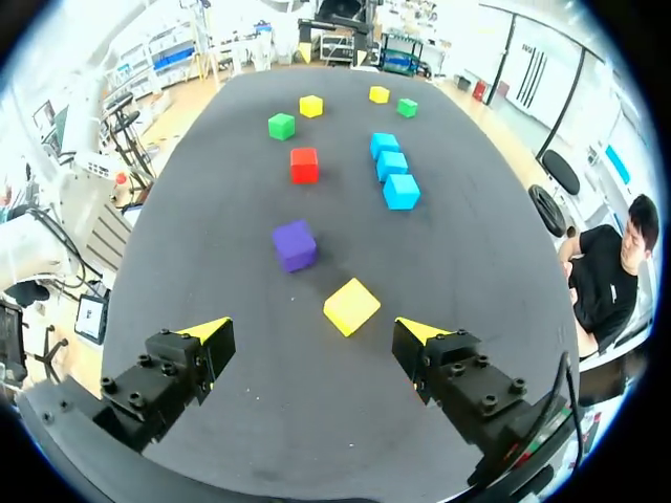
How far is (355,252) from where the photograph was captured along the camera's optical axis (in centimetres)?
21.2

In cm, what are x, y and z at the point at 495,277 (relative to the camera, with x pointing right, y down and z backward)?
(20.4, 3.9, -19.9)

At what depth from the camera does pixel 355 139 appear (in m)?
0.312

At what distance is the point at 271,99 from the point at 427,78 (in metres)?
4.238

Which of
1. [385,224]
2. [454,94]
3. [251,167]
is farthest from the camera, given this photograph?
[454,94]

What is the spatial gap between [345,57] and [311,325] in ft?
11.613

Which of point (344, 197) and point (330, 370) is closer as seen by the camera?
point (330, 370)

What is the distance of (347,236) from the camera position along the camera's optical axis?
0.221 metres

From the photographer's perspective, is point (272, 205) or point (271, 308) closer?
point (271, 308)

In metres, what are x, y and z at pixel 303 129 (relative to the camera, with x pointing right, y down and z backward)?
(-0.029, -0.185, -0.323)

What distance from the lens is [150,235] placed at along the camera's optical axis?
0.709 ft

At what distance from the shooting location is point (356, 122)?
34.3 centimetres

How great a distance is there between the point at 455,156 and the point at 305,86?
1.230 ft

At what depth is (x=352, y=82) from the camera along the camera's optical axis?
46.5 centimetres

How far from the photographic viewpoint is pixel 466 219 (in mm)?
240

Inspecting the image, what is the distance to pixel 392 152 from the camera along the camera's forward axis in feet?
0.825

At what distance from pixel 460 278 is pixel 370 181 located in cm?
15.6

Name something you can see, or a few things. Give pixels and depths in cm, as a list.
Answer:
- purple cube [295, 244]: 18.0 cm
- red cube [303, 165]: 23.4 cm
